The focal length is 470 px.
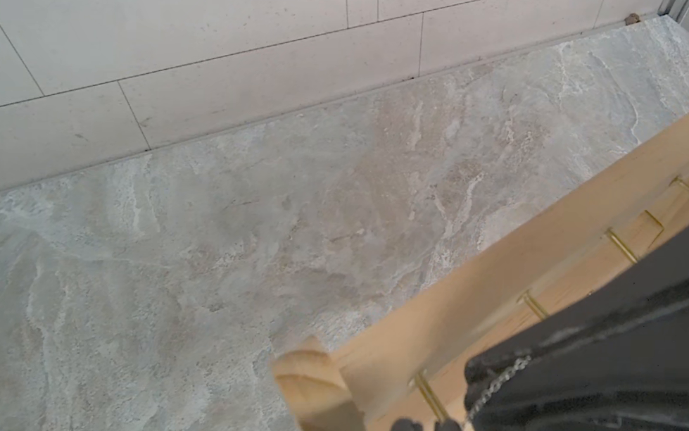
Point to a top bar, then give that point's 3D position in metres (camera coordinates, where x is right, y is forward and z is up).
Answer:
(507, 271), at (0.047, 0.131, -0.015)

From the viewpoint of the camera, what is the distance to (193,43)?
0.47 metres

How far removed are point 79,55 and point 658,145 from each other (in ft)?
1.53

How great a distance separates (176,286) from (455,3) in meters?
0.40

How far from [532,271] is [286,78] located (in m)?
0.45

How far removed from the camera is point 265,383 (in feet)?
1.28

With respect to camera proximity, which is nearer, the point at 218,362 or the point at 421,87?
the point at 218,362

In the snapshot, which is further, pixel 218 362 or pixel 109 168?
pixel 109 168

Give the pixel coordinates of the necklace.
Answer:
[504,376]

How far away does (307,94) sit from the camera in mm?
561

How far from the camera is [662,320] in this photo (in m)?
0.08

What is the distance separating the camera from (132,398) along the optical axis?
39.3 centimetres

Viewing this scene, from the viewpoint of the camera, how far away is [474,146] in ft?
1.65

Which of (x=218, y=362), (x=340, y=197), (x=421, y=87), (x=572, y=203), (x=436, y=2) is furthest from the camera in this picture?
(x=421, y=87)

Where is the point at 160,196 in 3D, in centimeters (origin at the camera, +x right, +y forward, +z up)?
(-16.6, 48.6, 2.0)

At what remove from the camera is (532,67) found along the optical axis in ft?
1.88

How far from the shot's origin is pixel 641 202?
145 mm

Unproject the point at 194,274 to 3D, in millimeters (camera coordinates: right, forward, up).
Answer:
(-122, 443, -44)

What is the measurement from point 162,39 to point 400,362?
429 mm
